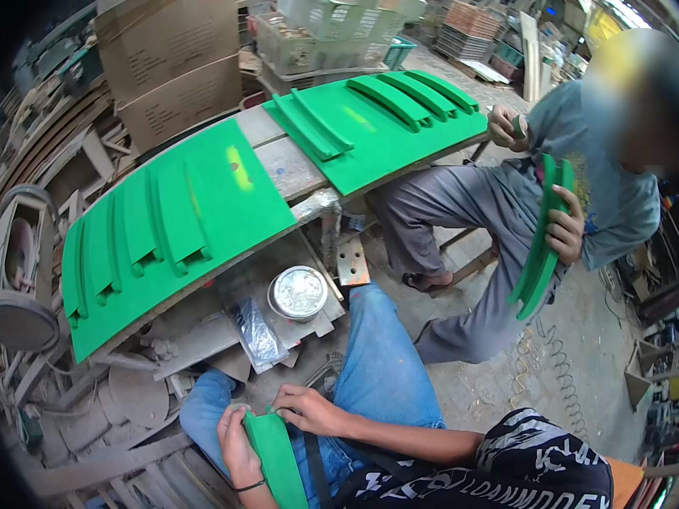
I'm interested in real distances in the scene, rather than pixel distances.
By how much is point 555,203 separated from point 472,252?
936 mm

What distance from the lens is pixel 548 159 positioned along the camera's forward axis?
0.307 m

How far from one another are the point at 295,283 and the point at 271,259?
0.201 metres

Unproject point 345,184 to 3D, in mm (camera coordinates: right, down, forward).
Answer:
(10, -135, 490)

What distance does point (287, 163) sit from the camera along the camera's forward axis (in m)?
0.526

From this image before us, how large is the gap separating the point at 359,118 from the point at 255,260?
51.3 cm

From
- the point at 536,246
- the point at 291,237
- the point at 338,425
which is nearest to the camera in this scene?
the point at 338,425

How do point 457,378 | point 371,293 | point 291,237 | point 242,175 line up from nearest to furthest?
point 242,175
point 371,293
point 291,237
point 457,378

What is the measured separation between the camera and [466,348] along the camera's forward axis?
1.753 ft

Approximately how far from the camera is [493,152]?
4.946 ft

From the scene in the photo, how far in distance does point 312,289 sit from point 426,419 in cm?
38.9

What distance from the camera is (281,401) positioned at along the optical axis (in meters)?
0.348

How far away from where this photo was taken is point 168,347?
58.9 centimetres

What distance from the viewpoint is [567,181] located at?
10.66 inches

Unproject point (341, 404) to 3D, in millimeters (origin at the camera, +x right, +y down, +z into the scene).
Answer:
(0, 283, 437)

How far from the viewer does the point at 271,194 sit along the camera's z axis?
1.581 ft

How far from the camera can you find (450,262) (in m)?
1.135

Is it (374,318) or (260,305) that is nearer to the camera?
(374,318)

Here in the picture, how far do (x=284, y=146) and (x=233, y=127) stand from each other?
0.540ft

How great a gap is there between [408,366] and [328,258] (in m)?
0.378

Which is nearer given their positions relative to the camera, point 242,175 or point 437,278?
point 242,175

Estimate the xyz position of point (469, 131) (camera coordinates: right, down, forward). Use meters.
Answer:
(0.363, -0.358, 0.620)

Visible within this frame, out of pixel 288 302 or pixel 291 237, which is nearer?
pixel 288 302
